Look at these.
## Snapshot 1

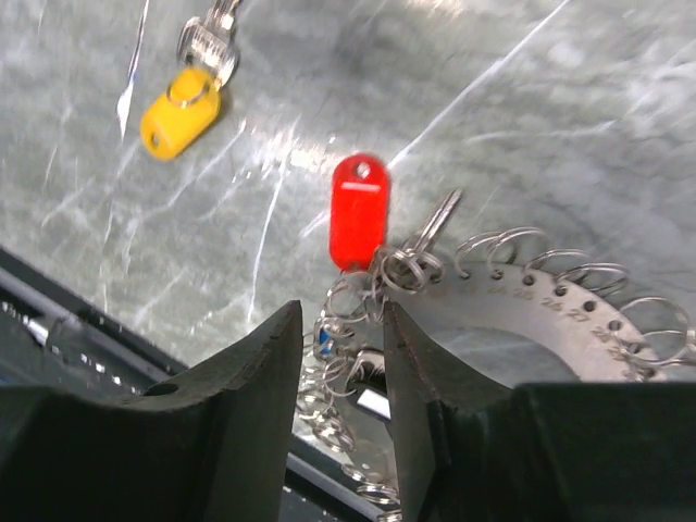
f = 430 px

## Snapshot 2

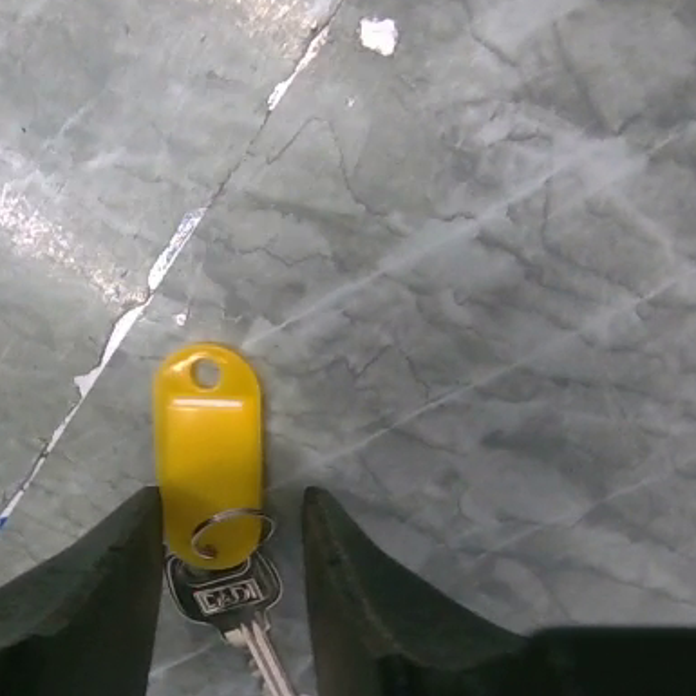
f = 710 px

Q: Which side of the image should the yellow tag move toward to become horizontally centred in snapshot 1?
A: right
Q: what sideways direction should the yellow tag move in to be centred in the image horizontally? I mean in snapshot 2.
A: right
